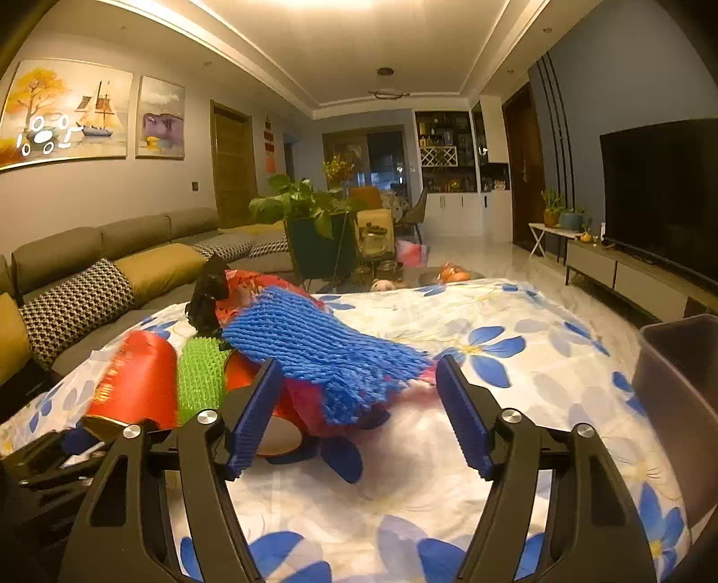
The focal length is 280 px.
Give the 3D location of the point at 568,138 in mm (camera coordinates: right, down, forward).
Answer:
(2135, -1570, 1851)

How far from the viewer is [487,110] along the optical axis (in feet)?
11.173

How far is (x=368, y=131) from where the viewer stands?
4512 millimetres

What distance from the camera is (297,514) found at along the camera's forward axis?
12.9 centimetres

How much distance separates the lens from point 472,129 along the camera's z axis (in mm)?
4041

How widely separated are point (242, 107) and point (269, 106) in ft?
2.174

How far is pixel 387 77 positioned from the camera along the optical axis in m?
3.174

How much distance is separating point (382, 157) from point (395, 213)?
1941mm

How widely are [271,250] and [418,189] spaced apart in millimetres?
3502

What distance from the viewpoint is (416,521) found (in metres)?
0.115

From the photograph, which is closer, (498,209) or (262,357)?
(262,357)

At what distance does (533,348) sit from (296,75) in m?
4.162

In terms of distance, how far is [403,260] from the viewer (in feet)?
7.195

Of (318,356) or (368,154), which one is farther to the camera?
(368,154)

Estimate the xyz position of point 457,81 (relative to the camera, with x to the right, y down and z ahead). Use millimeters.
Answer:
(1578, -3339, 3189)

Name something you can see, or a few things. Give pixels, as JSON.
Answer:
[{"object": "green foam net", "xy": [201, 376]}, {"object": "TV", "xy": [664, 189]}, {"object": "dark bin", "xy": [681, 403]}, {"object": "sofa", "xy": [112, 269]}, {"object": "blue foam net", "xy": [328, 354]}]

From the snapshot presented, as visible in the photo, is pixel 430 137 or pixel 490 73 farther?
pixel 430 137

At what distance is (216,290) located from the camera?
32.7cm
